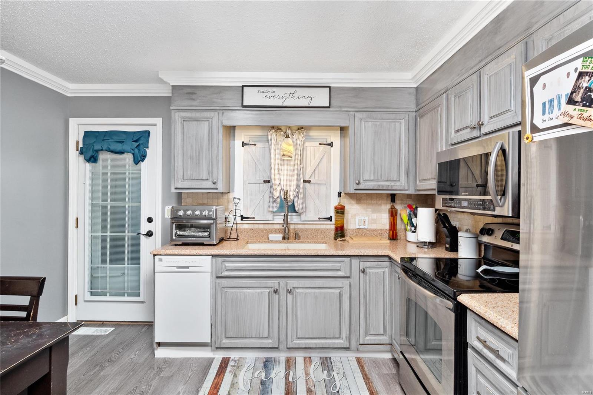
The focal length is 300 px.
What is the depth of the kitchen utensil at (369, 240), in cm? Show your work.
Opposite edges: (344, 239), (389, 240)
Actual size ≈ 43.1 cm
Apparent size = √((389 − 344)² + (240 − 239)²) = 45 px
Distance from the camera = focal length × actual size / apparent size = 300 × 43.1 / 45 = 287.3 cm
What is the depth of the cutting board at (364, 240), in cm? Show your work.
Opposite edges: (344, 239), (388, 240)
Actual size ≈ 42.8 cm
Apparent size = √((388 − 344)² + (240 − 239)²) = 44 px
Distance from the camera = focal length × actual size / apparent size = 300 × 42.8 / 44 = 291.8 cm
